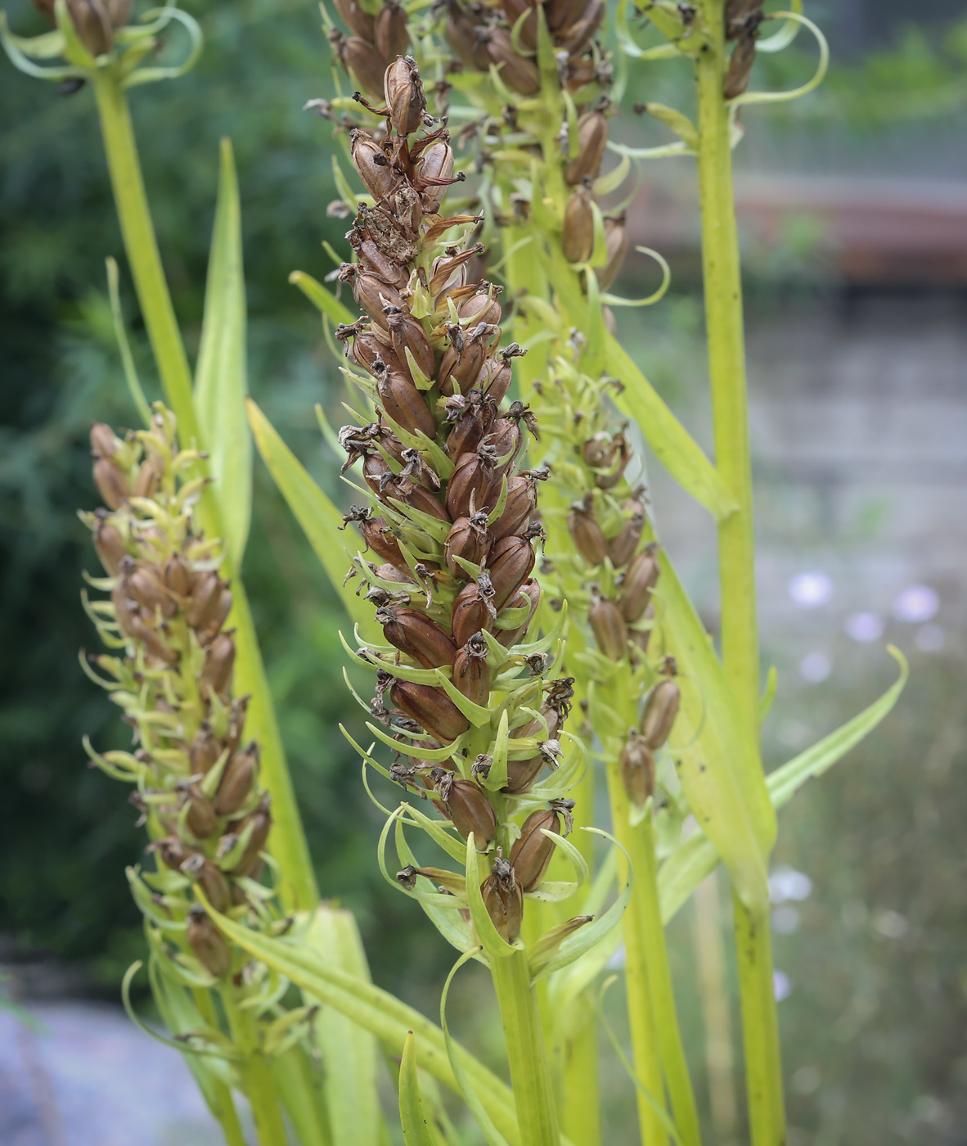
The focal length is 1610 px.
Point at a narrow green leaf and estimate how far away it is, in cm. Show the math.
Position in the image: (226, 366)
Opposite edges: (222, 142), (236, 569)
Apparent span = √((236 − 222)² + (569 − 142)²) = 427 px
Real span ≈ 9.3 cm
Depth = focal length × real span / apparent span = 1610 × 9.3 / 427 = 35.1 cm
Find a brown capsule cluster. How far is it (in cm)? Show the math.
Position in the image: (177, 679)
Opposite edges: (131, 435), (227, 967)
Apparent span = √((227 − 131)² + (967 − 435)²) = 541 px
Real span ≈ 9.7 cm
Depth = focal length × real span / apparent span = 1610 × 9.7 / 541 = 28.9 cm
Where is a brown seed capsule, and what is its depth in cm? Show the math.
Position in the image: (503, 900)
Opposite edges: (497, 857), (511, 942)
Apparent span = √((511 − 497)² + (942 − 857)²) = 86 px
Real span ≈ 1.3 cm
Depth = focal length × real span / apparent span = 1610 × 1.3 / 86 = 24.3 cm
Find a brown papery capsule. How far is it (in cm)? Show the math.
Position in the image: (538, 842)
Opposite edges: (520, 885), (559, 801)
Apparent span = √((559 − 520)² + (885 − 801)²) = 93 px
Real span ≈ 1.4 cm
Depth = focal length × real span / apparent span = 1610 × 1.4 / 93 = 24.2 cm
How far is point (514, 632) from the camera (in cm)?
23.1
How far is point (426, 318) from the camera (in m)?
0.218
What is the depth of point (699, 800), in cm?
30.2
